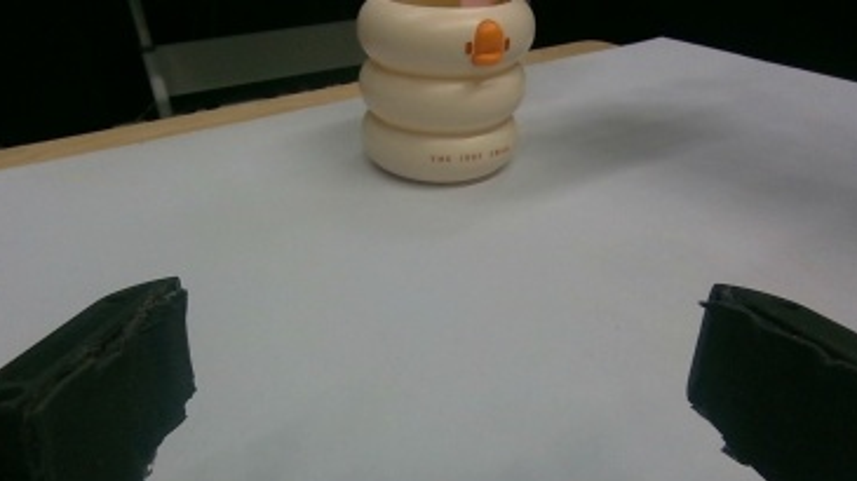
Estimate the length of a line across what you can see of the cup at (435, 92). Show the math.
True span: about 9.3 cm
Endpoints: (362, 92), (522, 92)
Apparent span = 522 - 362 = 160 px
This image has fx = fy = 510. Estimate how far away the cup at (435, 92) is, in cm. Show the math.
Distance = focal length * true span / apparent span = 510 * 9.3 / 160 = 29.6 cm
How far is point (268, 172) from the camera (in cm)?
33.1
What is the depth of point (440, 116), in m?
0.28
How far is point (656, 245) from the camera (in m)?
0.27
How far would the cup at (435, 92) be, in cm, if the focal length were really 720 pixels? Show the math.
Distance = focal length * true span / apparent span = 720 * 9.3 / 160 = 41.9 cm
